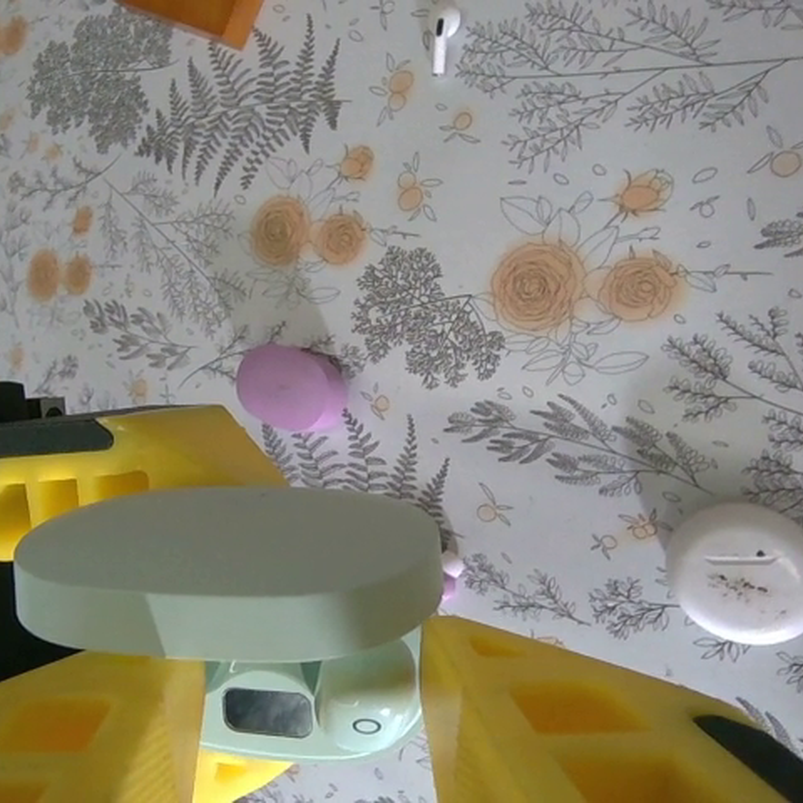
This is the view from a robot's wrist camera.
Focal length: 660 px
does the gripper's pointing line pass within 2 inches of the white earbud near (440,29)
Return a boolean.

False

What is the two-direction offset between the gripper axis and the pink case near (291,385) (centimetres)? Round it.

1 centimetre to the left; 6 centimetres down.

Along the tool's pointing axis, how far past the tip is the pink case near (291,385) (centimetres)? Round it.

23 centimetres.

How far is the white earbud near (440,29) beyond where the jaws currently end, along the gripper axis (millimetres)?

278 millimetres.

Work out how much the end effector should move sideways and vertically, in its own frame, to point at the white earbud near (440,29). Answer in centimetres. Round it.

6 centimetres to the right; 10 centimetres up.

